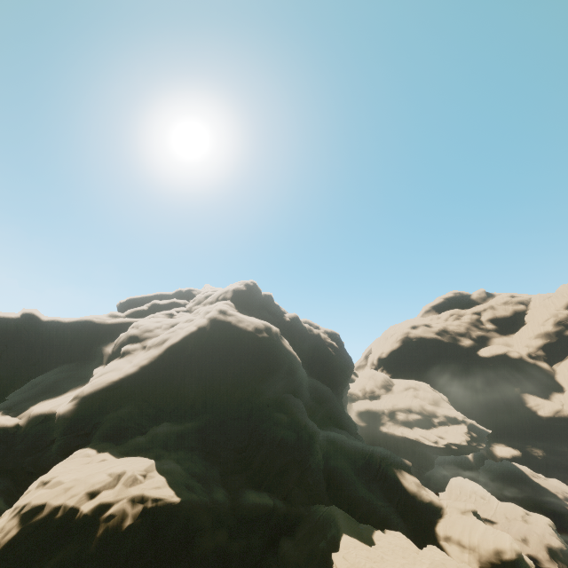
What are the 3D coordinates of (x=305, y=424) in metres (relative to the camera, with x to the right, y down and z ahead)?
(2.29, 14.81, 29.89)

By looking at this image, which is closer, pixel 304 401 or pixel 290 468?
pixel 290 468

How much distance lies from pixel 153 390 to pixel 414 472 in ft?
221

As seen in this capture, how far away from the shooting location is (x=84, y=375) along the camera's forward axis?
102 ft

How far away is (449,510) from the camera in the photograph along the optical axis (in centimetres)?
2998

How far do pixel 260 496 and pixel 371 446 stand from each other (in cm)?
2089

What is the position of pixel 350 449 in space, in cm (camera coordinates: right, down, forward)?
(810, 2029, 3481)

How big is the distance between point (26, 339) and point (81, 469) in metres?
28.6

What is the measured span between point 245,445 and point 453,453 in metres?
55.4

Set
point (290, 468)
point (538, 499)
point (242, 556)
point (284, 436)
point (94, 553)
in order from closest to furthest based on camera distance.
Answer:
1. point (94, 553)
2. point (242, 556)
3. point (290, 468)
4. point (284, 436)
5. point (538, 499)

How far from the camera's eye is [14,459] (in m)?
21.4

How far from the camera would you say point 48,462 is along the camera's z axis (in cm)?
2100

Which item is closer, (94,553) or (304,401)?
(94,553)

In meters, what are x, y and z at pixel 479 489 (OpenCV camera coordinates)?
(32.60, 34.23, 47.31)

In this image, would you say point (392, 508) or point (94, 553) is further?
point (392, 508)

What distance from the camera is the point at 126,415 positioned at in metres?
23.7

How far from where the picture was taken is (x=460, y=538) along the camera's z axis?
26.6 metres

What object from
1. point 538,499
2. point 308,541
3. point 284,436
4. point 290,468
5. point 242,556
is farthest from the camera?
point 538,499

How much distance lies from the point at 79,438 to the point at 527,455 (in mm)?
106406

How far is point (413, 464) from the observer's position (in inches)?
2534

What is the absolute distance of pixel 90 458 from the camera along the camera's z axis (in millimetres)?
19141

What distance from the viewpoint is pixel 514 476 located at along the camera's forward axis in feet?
195

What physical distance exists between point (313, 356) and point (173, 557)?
39918 millimetres
